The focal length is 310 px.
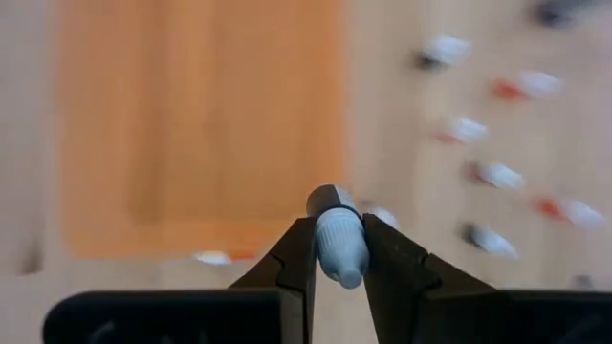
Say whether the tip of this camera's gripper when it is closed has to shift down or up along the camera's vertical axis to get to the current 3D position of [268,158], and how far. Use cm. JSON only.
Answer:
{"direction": "up", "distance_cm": 3.2}

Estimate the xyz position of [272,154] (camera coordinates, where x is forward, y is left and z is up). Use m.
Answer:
(0.265, 0.031, 0.017)

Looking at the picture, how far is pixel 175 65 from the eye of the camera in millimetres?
252

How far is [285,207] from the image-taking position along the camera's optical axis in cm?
26.8

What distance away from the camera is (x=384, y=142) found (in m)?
0.279

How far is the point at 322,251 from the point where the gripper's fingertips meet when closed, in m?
0.026

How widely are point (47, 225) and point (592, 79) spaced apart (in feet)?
1.693

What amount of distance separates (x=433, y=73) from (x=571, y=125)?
156 millimetres

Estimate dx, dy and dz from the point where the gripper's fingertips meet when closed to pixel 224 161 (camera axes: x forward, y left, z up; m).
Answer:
(0.150, 0.081, 0.028)

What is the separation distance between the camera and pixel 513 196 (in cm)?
29.9

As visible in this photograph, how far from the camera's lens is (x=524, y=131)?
299mm

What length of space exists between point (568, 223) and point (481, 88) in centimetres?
16.5

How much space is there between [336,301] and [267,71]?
212 mm

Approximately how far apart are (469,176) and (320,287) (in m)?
0.174

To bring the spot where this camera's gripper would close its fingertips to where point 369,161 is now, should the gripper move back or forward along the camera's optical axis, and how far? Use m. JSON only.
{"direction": "forward", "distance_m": 0.168}

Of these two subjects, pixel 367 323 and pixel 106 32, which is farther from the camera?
pixel 367 323

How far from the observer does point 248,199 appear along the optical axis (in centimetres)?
26.3

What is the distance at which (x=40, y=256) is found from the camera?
0.242 meters

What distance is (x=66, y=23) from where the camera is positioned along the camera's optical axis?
9.46 inches

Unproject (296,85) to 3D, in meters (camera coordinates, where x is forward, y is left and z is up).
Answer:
(0.266, 0.010, 0.076)

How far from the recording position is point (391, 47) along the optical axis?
0.908 feet

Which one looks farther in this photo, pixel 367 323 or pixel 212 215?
pixel 367 323

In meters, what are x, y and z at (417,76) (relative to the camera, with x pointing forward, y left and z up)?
(0.281, -0.100, 0.089)
